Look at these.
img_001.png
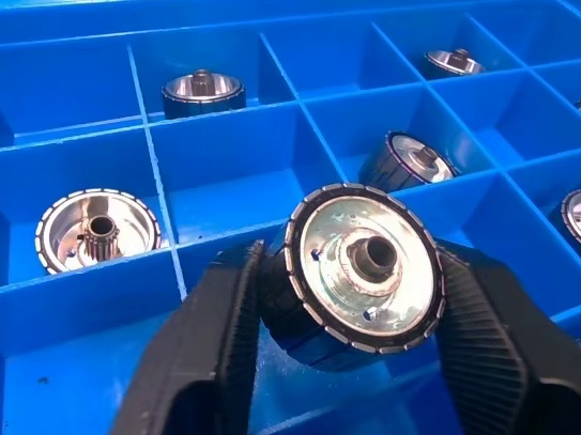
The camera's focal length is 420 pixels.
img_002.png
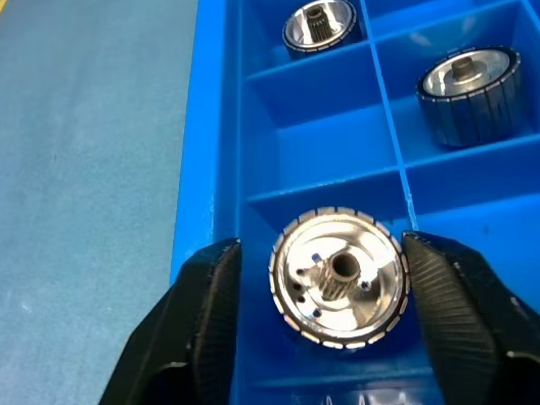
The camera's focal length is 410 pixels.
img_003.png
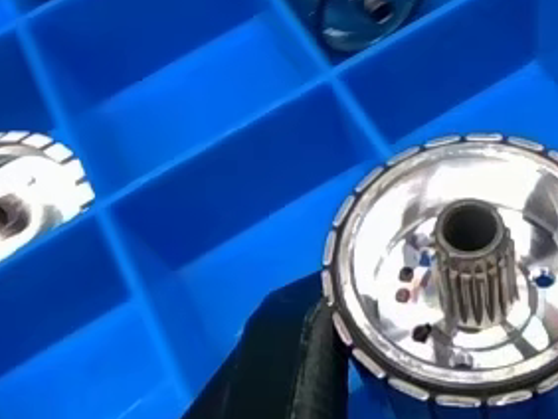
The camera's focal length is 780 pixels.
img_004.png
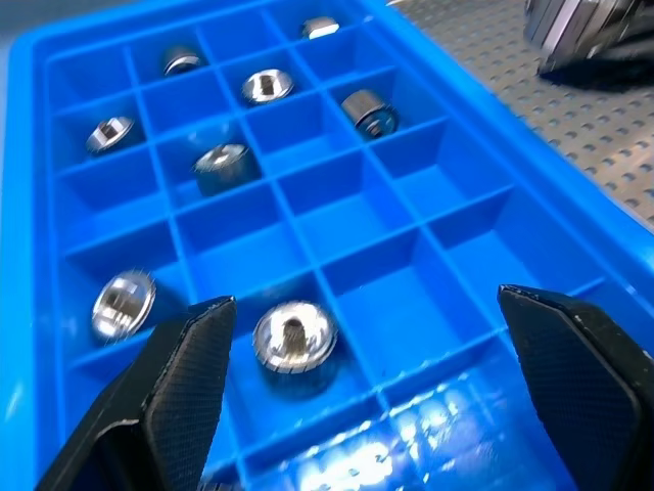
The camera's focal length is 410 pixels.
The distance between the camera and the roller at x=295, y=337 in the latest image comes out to 159 mm.
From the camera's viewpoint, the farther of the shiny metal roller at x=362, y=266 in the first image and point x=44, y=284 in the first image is point x=44, y=284 in the first image.
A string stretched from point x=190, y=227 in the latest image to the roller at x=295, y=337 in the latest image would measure 81 mm.
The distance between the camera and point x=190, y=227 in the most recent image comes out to 197 mm.
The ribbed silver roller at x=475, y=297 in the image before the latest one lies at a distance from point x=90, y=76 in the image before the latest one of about 139 mm.
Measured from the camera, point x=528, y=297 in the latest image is 90 mm away.
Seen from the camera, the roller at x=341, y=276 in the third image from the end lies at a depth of 110 mm.
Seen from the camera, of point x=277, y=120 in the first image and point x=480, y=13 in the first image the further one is point x=480, y=13 in the first image.
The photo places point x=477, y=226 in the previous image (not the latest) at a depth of 94 mm.
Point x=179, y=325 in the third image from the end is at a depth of 69 mm.
